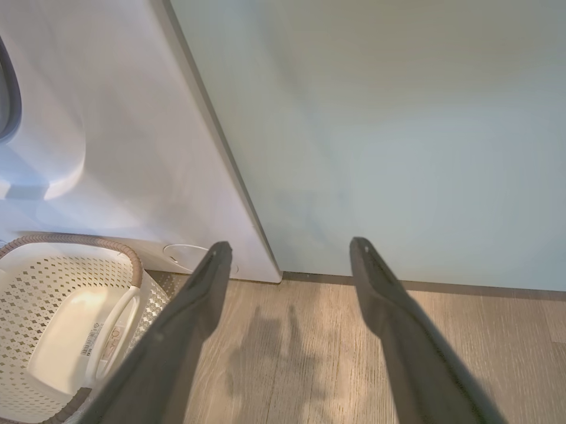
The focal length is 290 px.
Prompt: Need to know the nearer one: the pale green cabinet near column 446, row 147 or point column 418, row 96.
Response: Point column 418, row 96.

Prompt: Find how much deeper point column 59, row 277 is than point column 534, row 229 in this image.
Response: 26.2 cm.

Prompt: Which one is deeper in the image, point column 117, row 238 or point column 272, row 188?
Response: Point column 117, row 238.

Prompt: I'd like the distance from the camera to point column 421, row 375.
Response: 5.8 cm.

